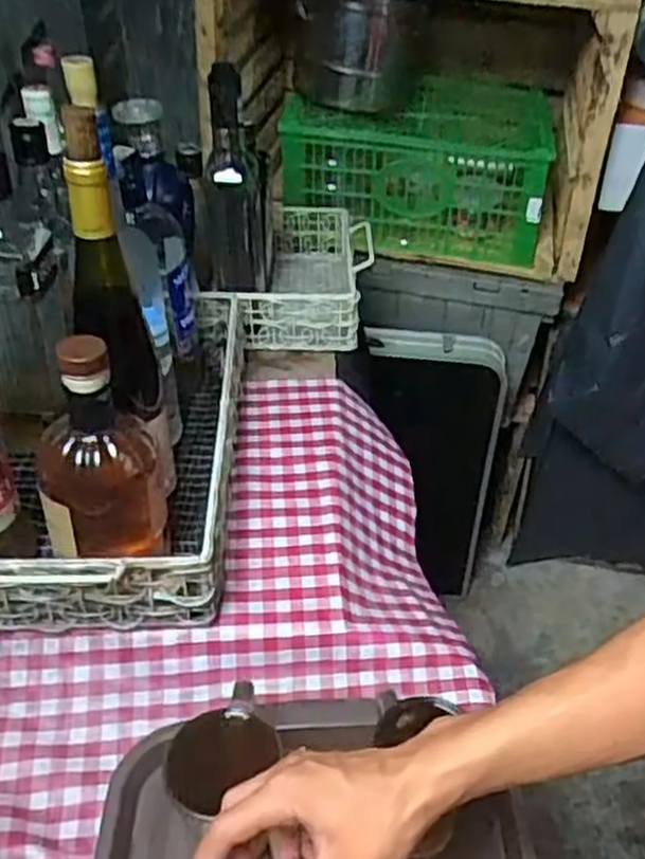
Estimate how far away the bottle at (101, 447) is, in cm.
64.4
